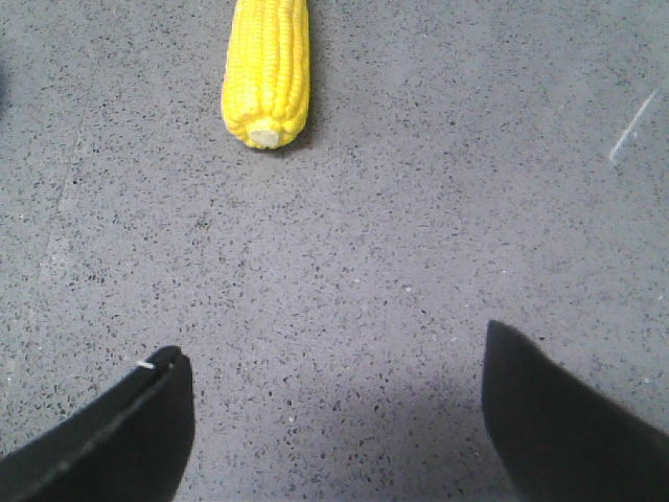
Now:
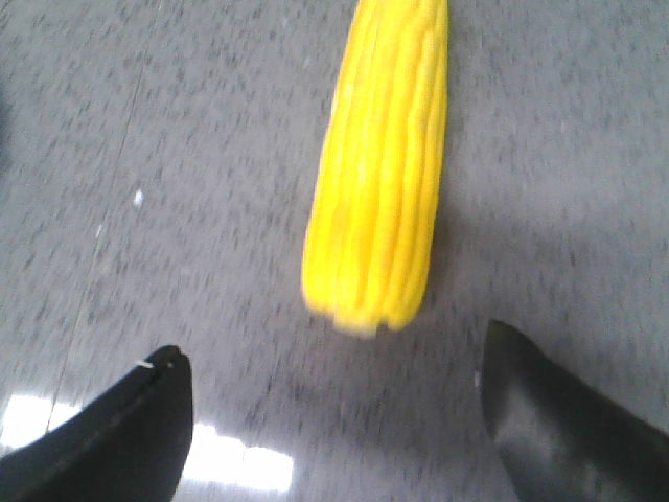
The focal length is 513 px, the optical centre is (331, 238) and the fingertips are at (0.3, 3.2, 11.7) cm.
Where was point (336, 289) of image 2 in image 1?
[241, 101]
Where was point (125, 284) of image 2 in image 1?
[99, 160]
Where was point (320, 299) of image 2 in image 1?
[233, 116]
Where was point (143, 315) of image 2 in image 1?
[115, 173]
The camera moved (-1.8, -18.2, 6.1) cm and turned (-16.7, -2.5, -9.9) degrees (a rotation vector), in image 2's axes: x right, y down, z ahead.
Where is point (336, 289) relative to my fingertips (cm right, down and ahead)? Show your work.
Same point in image 1: (241, 101)
Lens distortion: small
Without the rotation = (241, 101) rotated by (16.7, 2.5, 9.9) degrees = (295, -90)
Parallax in y = -90 - 289 = -379 px
Pixels from centre = -90 - 238 = -328 px
Depth = (focal length · move down - pixels from centre · move ahead) / parallax = (513 · (-18.2) - (-328) · 6.1) / (-379) = (-9336.6 - (-2000.8)) / (-379) = -7335.8 / (-379) = 19.4 cm
Right of the camera = (x - centre x) · depth / focal length = (336 - 331) · 19.4 / 513 = 0.2 cm
Down from the camera = (y - centre y) · depth / focal length = (289 - 238) · 19.4 / 513 = 1.9 cm
From the fingertips = (right, down, depth) - fingertips = (0.2, 1.9, 19.4) - (0.3, 3.2, 11.7) = (-0.1, -1.3, 7.7) cm
If I closed now, would that point be between the fingertips? no
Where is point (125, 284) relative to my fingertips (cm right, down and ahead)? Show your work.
Same point in image 1: (99, 160)
Lens distortion: small
Without the rotation = (99, 160) rotated by (16.7, 2.5, 9.9) degrees = (135, -43)
Parallax in y = -43 - 284 = -327 px
Pixels from centre = -43 - 238 = -281 px
Depth = (focal length · move down - pixels from centre · move ahead) / parallax = (513 · (-18.2) - (-281) · 6.1) / (-327) = (-9336.6 - (-1714.1)) / (-327) = -7622.5 / (-327) = 23.3 cm
Right of the camera ≈ -9.2 cm
Down from the camera ≈ 2.1 cm
From the fingertips = (right, down, depth) - fingertips = (-9.2, 2.1, 23.3) - (0.3, 3.2, 11.7) = (-9.5, -1.1, 11.6) cm
If I closed now, would that point be between the fingertips? no
